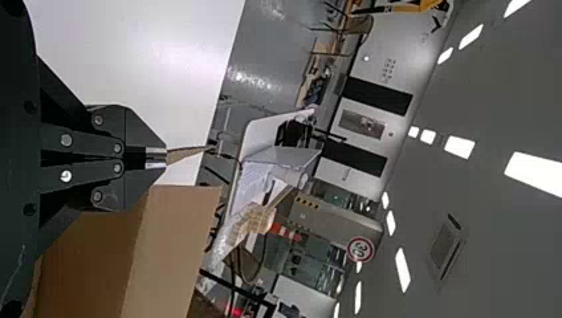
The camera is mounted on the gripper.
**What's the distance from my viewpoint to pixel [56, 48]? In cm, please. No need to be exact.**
about 25 centimeters

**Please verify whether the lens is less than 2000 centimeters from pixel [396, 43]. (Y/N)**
Y

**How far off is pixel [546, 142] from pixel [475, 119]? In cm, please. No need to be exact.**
about 208 centimeters

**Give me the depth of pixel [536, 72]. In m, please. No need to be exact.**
about 3.31 meters

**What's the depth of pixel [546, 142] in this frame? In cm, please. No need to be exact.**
about 265 centimeters

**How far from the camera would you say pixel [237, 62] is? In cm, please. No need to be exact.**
about 245 centimeters

